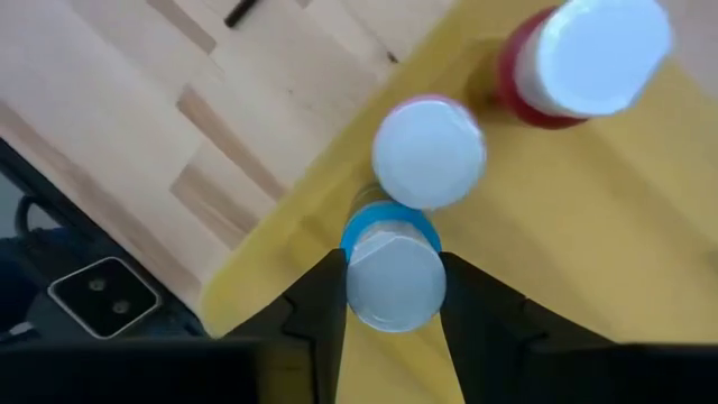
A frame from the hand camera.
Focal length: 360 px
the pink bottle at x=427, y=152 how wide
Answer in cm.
2.6
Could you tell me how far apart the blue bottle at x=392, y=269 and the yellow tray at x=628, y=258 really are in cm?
15.6
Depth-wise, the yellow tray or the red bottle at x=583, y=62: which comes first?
red bottle
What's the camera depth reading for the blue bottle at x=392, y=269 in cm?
9.2
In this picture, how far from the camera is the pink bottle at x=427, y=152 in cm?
8.7
